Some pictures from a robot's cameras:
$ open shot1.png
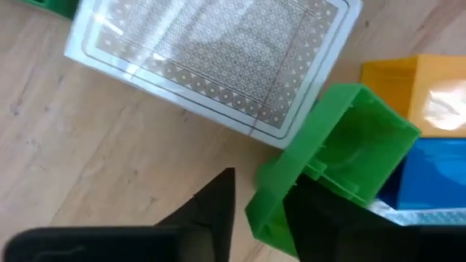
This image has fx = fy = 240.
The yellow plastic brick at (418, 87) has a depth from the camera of 8.7 cm.
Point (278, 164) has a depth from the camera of 9.3 cm.
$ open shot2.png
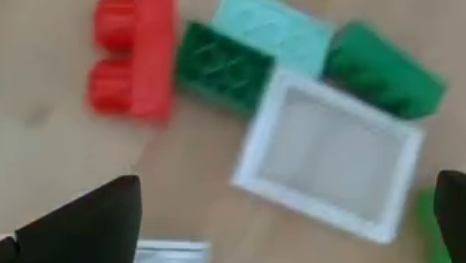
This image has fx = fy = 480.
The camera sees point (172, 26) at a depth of 22.1 cm.
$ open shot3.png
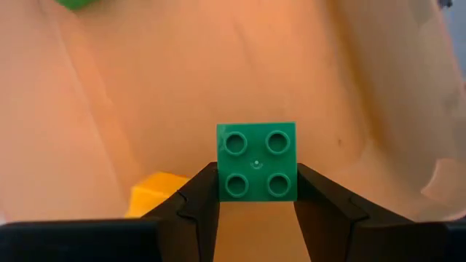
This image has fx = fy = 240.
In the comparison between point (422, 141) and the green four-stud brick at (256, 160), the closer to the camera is the green four-stud brick at (256, 160).
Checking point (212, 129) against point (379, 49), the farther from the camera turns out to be point (212, 129).
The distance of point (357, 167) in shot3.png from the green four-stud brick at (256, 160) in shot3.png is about 9.2 cm.
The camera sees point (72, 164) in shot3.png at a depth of 15.5 cm.
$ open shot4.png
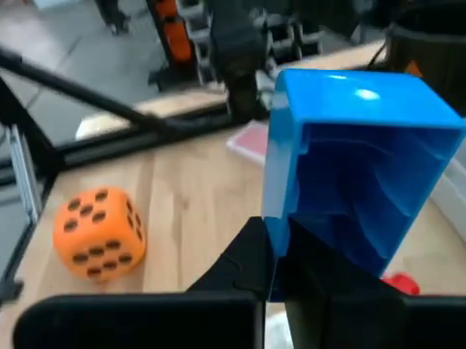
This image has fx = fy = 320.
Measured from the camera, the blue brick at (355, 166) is 10.9 cm away.
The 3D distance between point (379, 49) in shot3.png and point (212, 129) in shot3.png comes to 10.4 cm.
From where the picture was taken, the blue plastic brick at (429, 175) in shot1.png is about 9.6 cm away.
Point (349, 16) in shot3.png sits 13.3 cm from the camera.
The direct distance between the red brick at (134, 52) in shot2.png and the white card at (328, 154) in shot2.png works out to 11.0 cm.
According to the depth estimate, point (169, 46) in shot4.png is 241.5 cm from the camera.
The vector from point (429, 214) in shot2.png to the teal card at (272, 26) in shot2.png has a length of 13.9 cm.
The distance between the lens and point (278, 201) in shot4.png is 8.0 cm.
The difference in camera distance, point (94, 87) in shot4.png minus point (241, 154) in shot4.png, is 238.4 cm.
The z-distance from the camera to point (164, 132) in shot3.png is 15.2 cm.
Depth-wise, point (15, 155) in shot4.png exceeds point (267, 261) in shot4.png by 41.8 cm.
